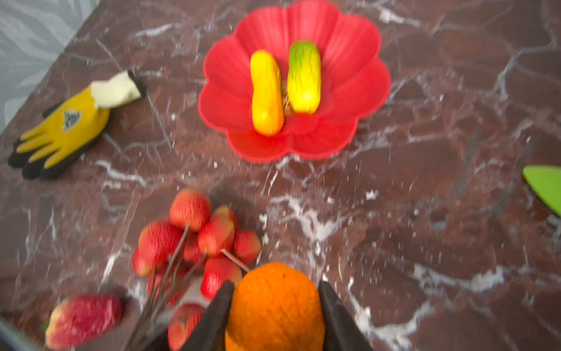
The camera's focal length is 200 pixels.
farther from camera: the surface at (346, 172) or the surface at (275, 25)? surface at (275, 25)
Which of the surface at (153, 25) and the red scalloped fruit bowl at (349, 66) is at the front, depth-wise? red scalloped fruit bowl at (349, 66)
What is the distance between the surface at (346, 172) and the red scalloped fruit bowl at (349, 66), measured point to point? I need it in cm. 14.7
For the surface at (78, 19) and the surface at (377, 258), which is farther from the camera? surface at (78, 19)
The surface at (235, 73) is less than 50 cm from camera, true? yes
